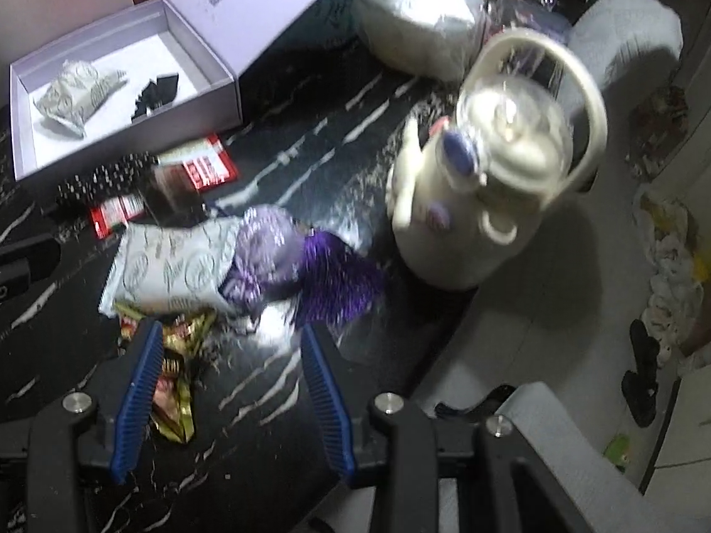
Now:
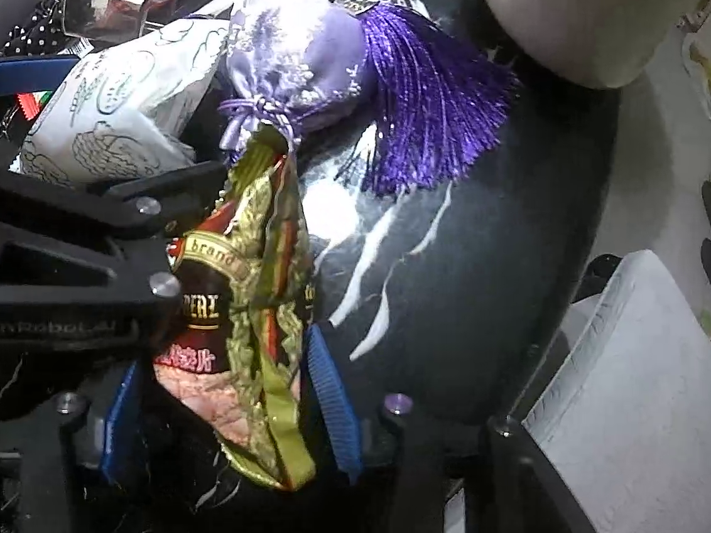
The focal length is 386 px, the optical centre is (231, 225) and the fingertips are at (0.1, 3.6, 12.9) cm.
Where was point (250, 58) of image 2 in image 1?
[246, 252]
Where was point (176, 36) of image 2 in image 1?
[214, 236]
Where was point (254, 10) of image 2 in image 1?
[253, 227]
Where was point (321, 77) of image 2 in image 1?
[279, 268]
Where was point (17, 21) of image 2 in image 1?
[102, 162]
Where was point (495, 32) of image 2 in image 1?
[394, 251]
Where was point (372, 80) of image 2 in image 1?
[304, 272]
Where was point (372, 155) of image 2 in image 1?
[297, 309]
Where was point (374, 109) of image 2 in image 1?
[303, 287]
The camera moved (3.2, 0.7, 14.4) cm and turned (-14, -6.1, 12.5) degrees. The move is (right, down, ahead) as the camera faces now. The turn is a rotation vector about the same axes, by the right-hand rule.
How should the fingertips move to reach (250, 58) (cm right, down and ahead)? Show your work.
Match in image 1: (246, 252)
Lens distortion: too large to triangulate
Estimated depth ≈ 12.8 cm
Right of the camera ≈ 0.7 cm
Down from the camera ≈ -6.0 cm
Offset = (right, down, depth) - fingertips = (0.7, -6.0, 12.8) - (0.1, 3.6, 12.9) = (0.6, -9.6, -0.1) cm
Would closing now pinch that exact spot? no
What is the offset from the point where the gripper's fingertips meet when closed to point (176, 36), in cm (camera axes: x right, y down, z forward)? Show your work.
Match in image 1: (214, 236)
Lens distortion: too large to triangulate
Estimated depth ≈ 13.1 cm
Right of the camera ≈ -2.1 cm
Down from the camera ≈ -7.1 cm
Offset = (right, down, depth) - fingertips = (-2.1, -7.1, 13.1) - (0.1, 3.6, 12.9) = (-2.2, -10.7, 0.2) cm
Would closing now pinch that exact spot? no
